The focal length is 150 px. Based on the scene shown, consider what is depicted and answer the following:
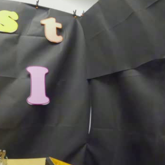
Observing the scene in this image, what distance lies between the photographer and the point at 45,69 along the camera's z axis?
1.094 m

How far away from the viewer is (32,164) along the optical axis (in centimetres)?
62.2

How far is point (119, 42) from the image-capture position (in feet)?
3.370

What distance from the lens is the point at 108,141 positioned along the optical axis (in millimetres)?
974

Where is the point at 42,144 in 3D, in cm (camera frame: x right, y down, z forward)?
(-24.8, 49.5, 97.3)

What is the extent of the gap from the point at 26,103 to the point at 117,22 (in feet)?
3.060

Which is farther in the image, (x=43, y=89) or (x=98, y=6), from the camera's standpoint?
(x=98, y=6)

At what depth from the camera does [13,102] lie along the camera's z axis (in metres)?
0.904

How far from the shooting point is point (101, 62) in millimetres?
1159

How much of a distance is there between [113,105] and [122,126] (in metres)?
0.179

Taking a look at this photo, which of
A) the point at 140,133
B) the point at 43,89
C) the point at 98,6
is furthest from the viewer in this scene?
the point at 98,6

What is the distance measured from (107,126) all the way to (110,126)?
0.99 inches

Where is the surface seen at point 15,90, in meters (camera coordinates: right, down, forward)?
(-0.436, 0.058, 0.929)

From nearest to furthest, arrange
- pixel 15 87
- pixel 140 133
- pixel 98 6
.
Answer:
pixel 140 133, pixel 15 87, pixel 98 6

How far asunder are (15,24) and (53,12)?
420mm

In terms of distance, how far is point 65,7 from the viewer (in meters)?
1.415

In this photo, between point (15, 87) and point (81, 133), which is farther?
point (81, 133)

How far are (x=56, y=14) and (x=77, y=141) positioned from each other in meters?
1.249

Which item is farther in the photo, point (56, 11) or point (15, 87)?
point (56, 11)

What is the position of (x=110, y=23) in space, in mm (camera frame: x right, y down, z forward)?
(259, -498, 1091)

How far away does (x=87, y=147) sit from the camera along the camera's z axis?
1.113m

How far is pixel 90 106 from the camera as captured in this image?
1.202 meters

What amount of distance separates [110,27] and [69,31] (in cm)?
39.0
